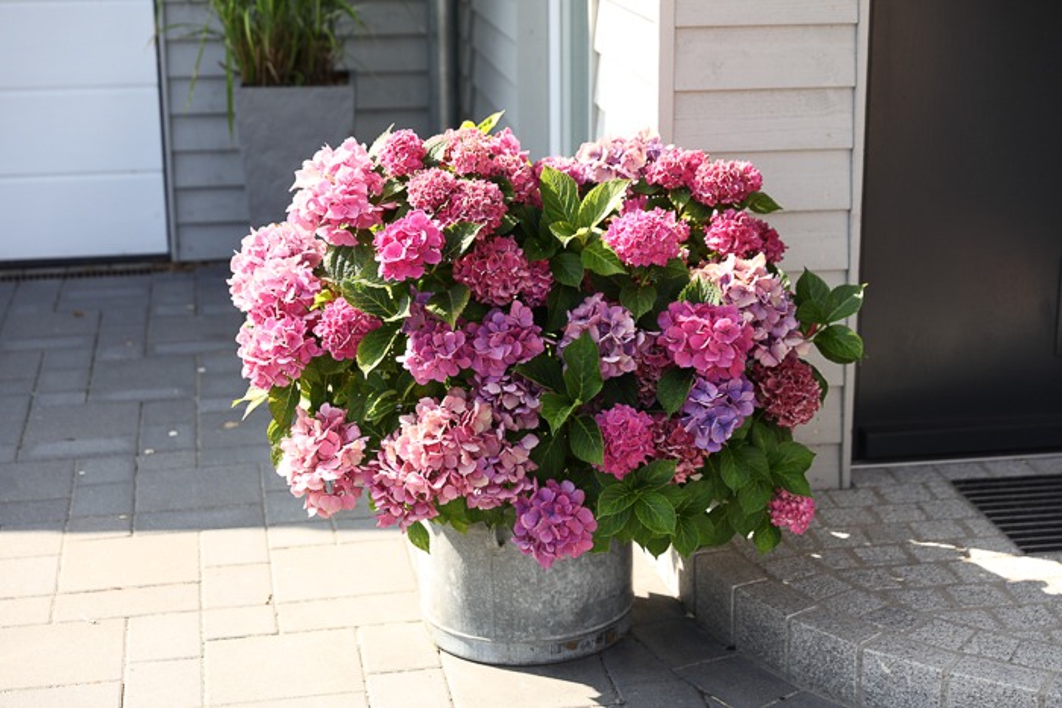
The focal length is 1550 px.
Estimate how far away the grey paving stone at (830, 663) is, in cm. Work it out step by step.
Opposite edges: (787, 620), (861, 707)
True span ≈ 23.1 cm
Span in the image = √((861 − 787)² + (707 − 620)²) = 114 px
Depth = focal length × true span / span in the image = 1550 × 23.1 / 114 = 314.1 cm
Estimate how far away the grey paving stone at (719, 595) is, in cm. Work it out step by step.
Opposite edges: (738, 553), (701, 624)
True span ≈ 17.4 cm
Span in the image = √((738 − 701)² + (624 − 553)²) = 80 px
Depth = focal length × true span / span in the image = 1550 × 17.4 / 80 = 337.1 cm
